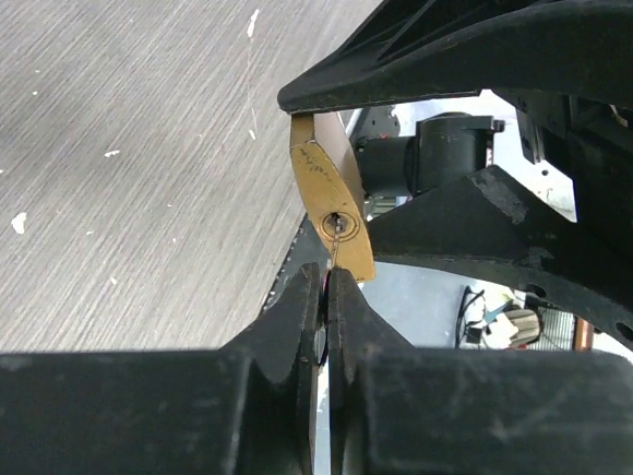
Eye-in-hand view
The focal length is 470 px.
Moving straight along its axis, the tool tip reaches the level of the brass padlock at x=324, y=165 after 2.9 cm.
